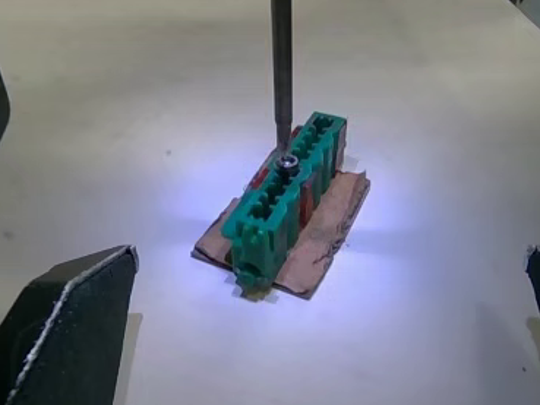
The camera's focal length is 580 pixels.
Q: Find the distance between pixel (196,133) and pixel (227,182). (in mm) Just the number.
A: 22
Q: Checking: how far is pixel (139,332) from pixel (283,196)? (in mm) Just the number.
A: 38
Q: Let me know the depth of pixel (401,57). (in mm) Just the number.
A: 198
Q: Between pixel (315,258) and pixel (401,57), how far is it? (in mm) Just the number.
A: 105
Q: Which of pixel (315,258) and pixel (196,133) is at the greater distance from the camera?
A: pixel (196,133)
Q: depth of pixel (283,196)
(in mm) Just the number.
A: 115
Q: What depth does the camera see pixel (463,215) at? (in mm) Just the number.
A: 136
